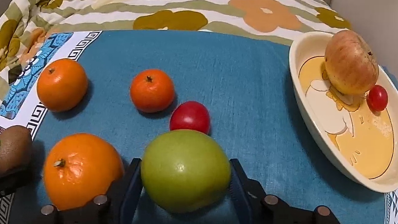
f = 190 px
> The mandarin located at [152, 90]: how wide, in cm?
3.8 centimetres
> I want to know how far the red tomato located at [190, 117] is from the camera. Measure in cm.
13.2 centimetres
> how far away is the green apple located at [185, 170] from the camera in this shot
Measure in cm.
8.8 centimetres
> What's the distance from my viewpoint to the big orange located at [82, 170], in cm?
9.3 centimetres
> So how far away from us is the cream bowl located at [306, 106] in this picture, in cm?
11.8 centimetres
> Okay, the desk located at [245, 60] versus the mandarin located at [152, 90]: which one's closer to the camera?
The mandarin
